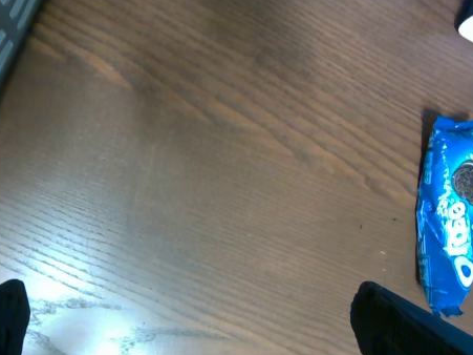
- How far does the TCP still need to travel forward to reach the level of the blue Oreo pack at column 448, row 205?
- 215 millimeters.
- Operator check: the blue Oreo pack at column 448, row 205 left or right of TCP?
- Right.
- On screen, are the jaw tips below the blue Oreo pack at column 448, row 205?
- Yes.
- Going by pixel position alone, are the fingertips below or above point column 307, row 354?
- Above.
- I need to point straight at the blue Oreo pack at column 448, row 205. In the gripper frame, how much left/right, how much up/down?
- 255 millimeters to the right; 95 millimeters down.
